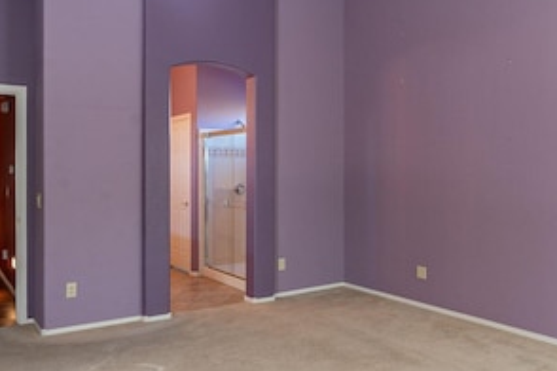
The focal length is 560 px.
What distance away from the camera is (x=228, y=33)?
5164mm

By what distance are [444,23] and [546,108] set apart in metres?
1.24

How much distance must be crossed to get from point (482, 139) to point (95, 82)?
126 inches

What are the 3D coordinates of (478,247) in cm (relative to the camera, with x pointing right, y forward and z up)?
(171, 466, -52)

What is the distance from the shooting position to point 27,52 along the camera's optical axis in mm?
4715

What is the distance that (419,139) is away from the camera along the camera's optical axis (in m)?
5.11

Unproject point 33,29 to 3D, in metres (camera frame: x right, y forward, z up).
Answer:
(-1.97, 4.66, 1.27)

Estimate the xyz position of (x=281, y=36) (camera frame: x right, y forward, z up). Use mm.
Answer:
(46, 5482, 1466)

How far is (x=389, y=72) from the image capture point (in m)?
5.38

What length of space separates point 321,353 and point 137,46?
9.43 ft

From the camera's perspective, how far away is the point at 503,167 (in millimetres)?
4457

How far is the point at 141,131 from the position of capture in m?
4.77

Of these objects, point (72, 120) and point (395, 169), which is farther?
point (395, 169)

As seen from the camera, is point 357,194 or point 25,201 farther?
point 357,194

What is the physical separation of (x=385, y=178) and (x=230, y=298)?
193 centimetres

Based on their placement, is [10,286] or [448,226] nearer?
[448,226]

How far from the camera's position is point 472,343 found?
416 cm

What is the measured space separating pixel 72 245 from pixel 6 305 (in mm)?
1498

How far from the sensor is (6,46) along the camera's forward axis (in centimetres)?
460

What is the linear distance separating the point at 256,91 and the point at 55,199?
2.04m

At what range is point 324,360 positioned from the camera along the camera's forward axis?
3834 millimetres
